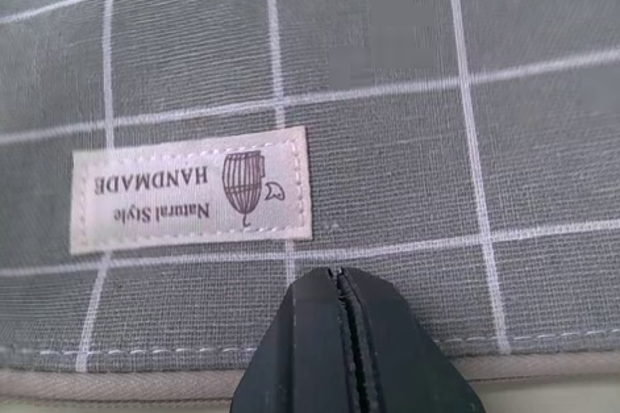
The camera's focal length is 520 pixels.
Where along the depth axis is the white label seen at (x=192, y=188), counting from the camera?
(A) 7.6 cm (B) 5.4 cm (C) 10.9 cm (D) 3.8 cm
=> (C) 10.9 cm
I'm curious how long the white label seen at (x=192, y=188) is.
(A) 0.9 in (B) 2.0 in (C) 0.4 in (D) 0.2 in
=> (B) 2.0 in
